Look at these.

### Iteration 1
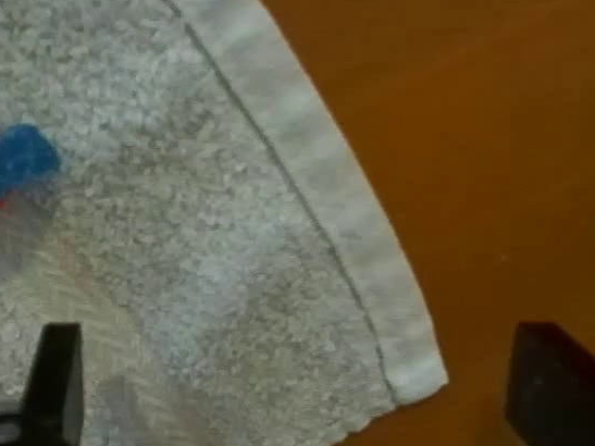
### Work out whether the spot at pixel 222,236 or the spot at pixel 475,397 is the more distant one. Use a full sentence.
Between the spot at pixel 222,236 and the spot at pixel 475,397, the more distant from the lens is the spot at pixel 475,397.

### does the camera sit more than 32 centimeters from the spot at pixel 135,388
No


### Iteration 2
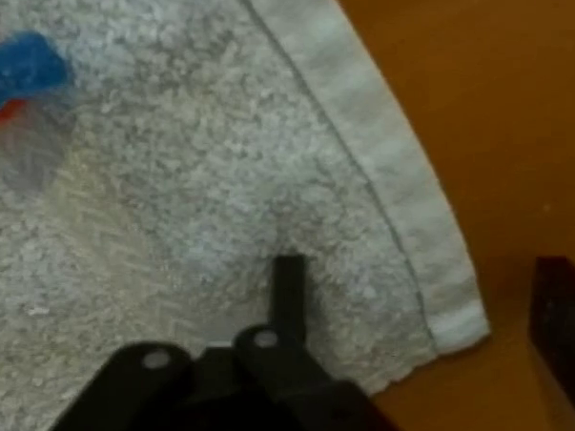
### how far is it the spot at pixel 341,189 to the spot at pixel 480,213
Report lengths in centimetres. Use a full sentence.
Taking depth into account, the spot at pixel 341,189 and the spot at pixel 480,213 are 3.4 centimeters apart.

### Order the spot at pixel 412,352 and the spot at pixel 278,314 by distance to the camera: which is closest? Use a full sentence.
Of the spot at pixel 412,352 and the spot at pixel 278,314, the shallower in depth is the spot at pixel 278,314.

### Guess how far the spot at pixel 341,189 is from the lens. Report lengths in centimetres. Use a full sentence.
The camera depth at the spot at pixel 341,189 is 15.8 centimeters.


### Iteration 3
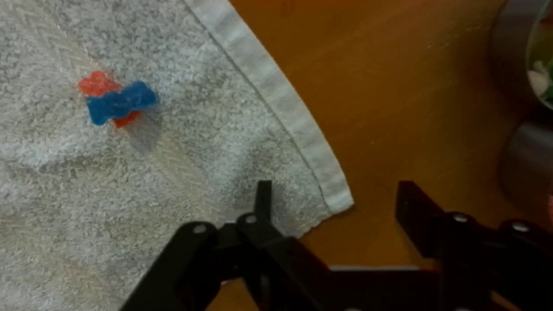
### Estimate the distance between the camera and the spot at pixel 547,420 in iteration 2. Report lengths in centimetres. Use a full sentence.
The photo places the spot at pixel 547,420 in iteration 2 at a depth of 18.8 centimeters.

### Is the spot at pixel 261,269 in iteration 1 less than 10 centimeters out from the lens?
No

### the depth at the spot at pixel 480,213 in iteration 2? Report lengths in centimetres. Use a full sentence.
The distance between the lens and the spot at pixel 480,213 in iteration 2 is 16.5 centimeters.

